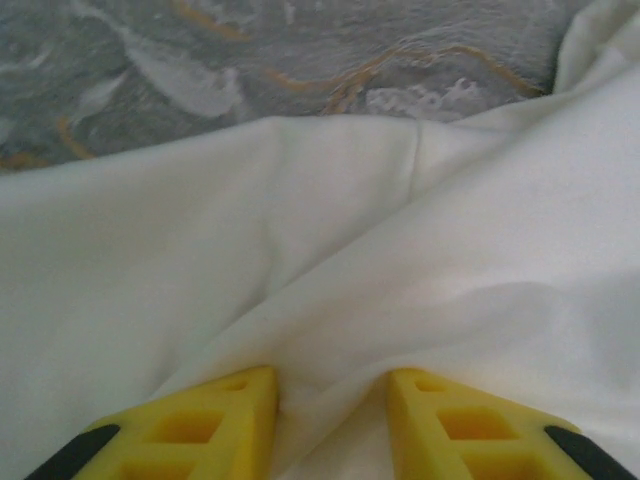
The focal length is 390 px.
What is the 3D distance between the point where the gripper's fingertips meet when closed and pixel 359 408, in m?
0.008

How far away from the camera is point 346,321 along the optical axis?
0.291 feet

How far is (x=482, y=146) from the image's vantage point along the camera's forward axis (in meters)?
0.096

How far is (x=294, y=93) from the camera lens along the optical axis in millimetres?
100

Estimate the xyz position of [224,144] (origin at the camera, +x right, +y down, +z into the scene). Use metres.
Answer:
(-0.023, -0.022, 0.091)

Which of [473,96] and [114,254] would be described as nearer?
[114,254]

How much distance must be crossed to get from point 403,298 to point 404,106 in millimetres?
52

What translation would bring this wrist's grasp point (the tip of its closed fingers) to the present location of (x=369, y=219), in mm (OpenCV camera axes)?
(9, -40, 2)

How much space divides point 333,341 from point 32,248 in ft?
0.226

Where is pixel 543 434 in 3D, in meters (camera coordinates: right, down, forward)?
(0.034, 0.031, 0.061)

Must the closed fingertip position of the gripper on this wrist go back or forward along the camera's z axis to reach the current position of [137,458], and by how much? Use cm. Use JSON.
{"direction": "back", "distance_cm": 3.5}

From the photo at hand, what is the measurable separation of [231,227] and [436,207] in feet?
0.156

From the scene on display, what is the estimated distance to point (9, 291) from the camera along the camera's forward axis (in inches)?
3.33

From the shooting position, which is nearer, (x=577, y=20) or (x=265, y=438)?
(x=265, y=438)

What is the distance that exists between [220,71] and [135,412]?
78 millimetres

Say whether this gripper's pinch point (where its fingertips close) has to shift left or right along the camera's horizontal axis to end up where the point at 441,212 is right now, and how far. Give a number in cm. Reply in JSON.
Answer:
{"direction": "right", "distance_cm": 2.5}

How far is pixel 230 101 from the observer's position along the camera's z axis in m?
0.097

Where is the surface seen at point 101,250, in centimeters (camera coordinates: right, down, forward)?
(-5.0, 0.2, 8.7)

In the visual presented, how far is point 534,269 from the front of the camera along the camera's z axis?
0.096 m

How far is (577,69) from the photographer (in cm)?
11.2

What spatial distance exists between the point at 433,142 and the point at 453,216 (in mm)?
20

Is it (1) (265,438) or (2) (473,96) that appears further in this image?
(2) (473,96)

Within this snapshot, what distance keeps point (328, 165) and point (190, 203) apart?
0.110ft

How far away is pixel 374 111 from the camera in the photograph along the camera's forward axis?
10.5 cm

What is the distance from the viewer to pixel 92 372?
0.283ft
